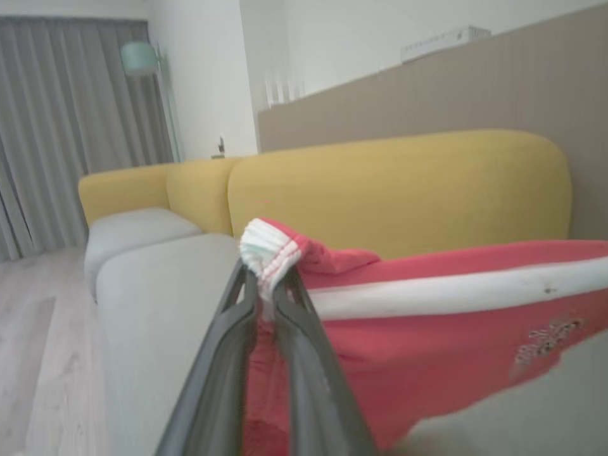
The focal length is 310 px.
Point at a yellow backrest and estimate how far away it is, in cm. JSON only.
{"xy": [398, 189], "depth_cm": 63.5}
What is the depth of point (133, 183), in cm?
243.1
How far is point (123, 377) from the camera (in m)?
0.539
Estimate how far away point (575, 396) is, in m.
0.350
